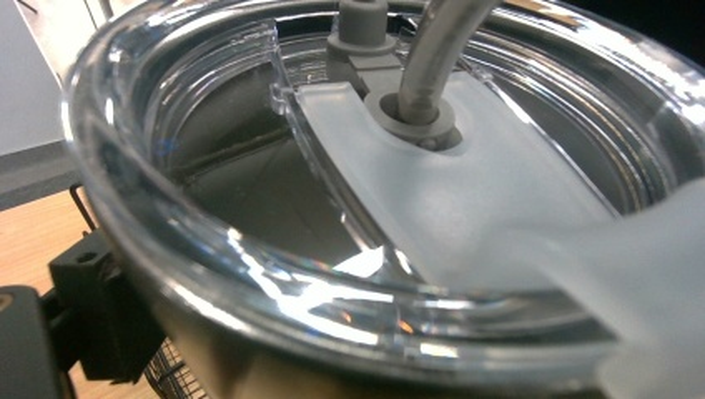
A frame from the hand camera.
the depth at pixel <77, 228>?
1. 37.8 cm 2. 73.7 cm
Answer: 1
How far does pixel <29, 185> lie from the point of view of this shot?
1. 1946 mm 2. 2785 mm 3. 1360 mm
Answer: 3
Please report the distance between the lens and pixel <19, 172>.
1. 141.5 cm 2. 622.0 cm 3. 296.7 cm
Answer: 1
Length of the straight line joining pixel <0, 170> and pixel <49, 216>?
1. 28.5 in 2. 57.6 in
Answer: 2
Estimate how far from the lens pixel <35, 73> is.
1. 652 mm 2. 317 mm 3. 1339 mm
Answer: 3
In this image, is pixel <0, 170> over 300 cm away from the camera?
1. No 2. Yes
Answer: 1
